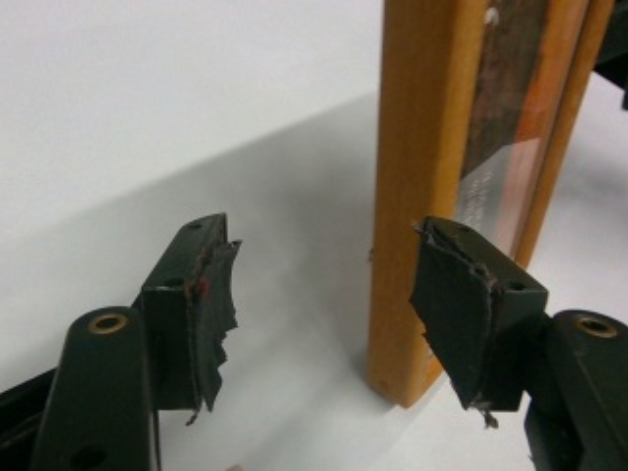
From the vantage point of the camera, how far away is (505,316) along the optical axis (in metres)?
0.075

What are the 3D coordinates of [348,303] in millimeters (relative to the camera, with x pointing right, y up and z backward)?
(16, -33, -207)

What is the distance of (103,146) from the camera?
217 mm

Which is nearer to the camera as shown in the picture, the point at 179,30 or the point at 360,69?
the point at 179,30

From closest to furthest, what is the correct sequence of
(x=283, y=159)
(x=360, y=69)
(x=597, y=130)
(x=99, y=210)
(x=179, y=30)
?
(x=99, y=210) < (x=283, y=159) < (x=179, y=30) < (x=360, y=69) < (x=597, y=130)

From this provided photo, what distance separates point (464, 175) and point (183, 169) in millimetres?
157

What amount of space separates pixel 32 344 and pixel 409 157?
5.92 inches

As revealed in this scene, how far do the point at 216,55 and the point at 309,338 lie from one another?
8.19 inches

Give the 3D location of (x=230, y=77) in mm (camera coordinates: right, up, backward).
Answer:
(-56, 106, -281)

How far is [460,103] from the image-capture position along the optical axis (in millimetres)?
107

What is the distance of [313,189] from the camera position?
24.4cm

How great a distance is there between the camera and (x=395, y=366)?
163 mm

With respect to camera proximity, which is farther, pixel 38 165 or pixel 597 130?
pixel 597 130

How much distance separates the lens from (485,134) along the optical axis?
13.0 cm

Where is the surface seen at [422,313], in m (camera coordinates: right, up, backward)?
(0.025, -0.018, -0.099)

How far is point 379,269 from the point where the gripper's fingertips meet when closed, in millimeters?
28

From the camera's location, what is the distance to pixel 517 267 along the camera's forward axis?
0.081m

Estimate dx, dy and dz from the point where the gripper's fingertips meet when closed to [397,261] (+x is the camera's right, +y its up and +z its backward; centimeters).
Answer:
(2.2, -0.6, -1.2)

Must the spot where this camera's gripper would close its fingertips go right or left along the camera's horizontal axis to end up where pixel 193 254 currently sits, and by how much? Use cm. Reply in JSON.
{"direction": "left", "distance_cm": 2.6}

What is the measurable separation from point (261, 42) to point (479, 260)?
28.7 cm

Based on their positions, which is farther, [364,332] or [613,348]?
[364,332]

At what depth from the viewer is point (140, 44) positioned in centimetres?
27.5

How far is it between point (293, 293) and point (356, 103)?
0.166m

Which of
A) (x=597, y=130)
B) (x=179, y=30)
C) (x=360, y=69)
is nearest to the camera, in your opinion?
(x=179, y=30)

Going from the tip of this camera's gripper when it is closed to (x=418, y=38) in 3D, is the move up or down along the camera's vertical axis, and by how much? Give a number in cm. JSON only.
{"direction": "up", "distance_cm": 4.7}

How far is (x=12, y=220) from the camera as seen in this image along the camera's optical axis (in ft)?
0.586

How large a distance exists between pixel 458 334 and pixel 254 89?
0.238 metres
